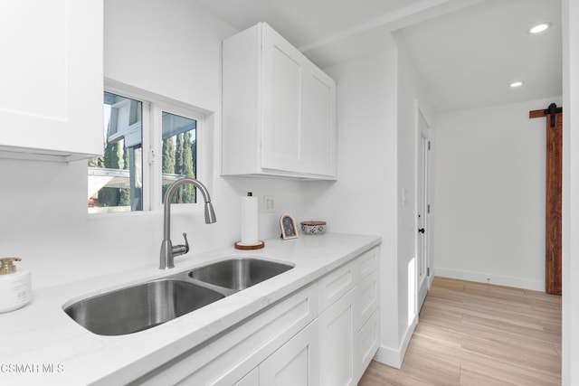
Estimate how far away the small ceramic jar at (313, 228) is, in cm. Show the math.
Edges: (300, 227), (326, 227)
Real size ≈ 19.9 cm
Size in pixels = 326 - 300 = 26 px
Focal length ≈ 290 px
Distance from the camera = focal length × real size / size in pixels = 290 × 19.9 / 26 = 222.0 cm
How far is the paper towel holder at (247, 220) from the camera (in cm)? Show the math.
Edges: (249, 191), (249, 250)
Real size ≈ 34.3 cm
Size in pixels = 250 - 191 = 59 px
Distance from the camera = focal length × real size / size in pixels = 290 × 34.3 / 59 = 168.6 cm
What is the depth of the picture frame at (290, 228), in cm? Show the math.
Edges: (286, 214), (290, 239)
Real size ≈ 18.4 cm
Size in pixels = √((290 - 286)² + (239 - 214)²) = 25 px
Distance from the camera = focal length × real size / size in pixels = 290 × 18.4 / 25 = 213.4 cm
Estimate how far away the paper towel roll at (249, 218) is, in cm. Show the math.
Edges: (250, 192), (249, 245)
Real size ≈ 31.5 cm
Size in pixels = √((250 - 249)² + (245 - 192)²) = 53 px
Distance from the camera = focal length × real size / size in pixels = 290 × 31.5 / 53 = 172.4 cm
